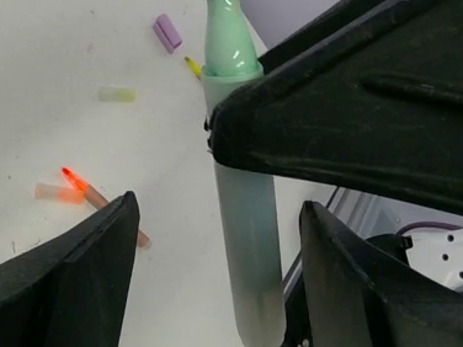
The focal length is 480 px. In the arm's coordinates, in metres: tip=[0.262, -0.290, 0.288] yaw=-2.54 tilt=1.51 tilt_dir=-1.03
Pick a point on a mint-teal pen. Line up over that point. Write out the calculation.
Mint-teal pen: at (246, 192)
Where the gripper would land: (219, 209)
Error right in the picture ~ -0.018 m (measured parallel to the ground, though from here the point appears right of the landing spot)
Error up in the picture ~ -0.014 m (measured parallel to the ground, though from here the point appears above the landing spot)
Picture right, in the arm's axes = (cos(yaw), sin(yaw)) = (cos(-2.54), sin(-2.54)) = (-0.824, -0.566)
Picture up, in the arm's axes = (-sin(yaw), cos(yaw)) = (0.566, -0.824)
Move = error right * picture right + error up * picture up = -0.018 * (-0.824, -0.566) + (-0.014) * (0.566, -0.824) = (0.007, 0.022) m
Goal = tip + move = (0.262, -0.290) + (0.007, 0.022) = (0.269, -0.268) m
Length of the move = sqrt(0.007**2 + 0.022**2) = 0.023 m
Lined up before the move (within 0.02 m)? 0.023 >= 0.02, so no
